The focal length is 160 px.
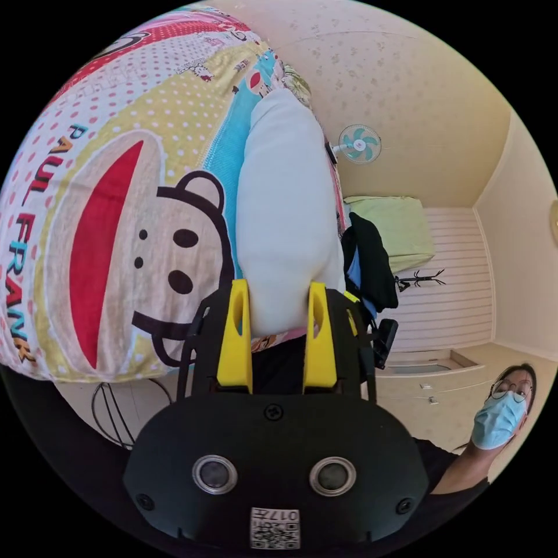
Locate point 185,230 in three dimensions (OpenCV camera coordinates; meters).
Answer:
(-0.085, -0.048, 0.127)

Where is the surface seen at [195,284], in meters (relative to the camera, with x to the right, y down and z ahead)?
(-0.077, 0.000, 0.137)

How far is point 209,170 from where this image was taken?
15.2 cm

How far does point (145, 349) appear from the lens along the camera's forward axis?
0.096 metres

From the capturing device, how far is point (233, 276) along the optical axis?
182mm

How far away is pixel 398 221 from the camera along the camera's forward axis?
1.786 metres

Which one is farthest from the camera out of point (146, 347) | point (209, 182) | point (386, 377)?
point (386, 377)

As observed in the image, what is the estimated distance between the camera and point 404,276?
6.418ft

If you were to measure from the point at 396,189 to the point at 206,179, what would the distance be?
255.5 centimetres

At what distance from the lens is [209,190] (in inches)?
6.02

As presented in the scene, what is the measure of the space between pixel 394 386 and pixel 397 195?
7.912ft

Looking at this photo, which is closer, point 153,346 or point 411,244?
point 153,346

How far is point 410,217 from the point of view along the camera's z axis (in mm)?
1730

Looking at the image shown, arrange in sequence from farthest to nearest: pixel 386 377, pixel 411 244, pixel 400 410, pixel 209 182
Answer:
pixel 411 244 → pixel 386 377 → pixel 400 410 → pixel 209 182

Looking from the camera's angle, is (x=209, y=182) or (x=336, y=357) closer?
(x=336, y=357)

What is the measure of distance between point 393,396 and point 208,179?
167.7 cm

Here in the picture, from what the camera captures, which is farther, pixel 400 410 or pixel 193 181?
pixel 400 410

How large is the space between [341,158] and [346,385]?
1987mm

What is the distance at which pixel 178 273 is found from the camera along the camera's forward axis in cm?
12.1

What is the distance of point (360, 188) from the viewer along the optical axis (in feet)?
6.030

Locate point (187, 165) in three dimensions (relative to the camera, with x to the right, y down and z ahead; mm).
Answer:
(-95, -121, 125)

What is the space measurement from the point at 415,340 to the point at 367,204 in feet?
7.059

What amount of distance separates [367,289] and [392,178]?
1979 millimetres
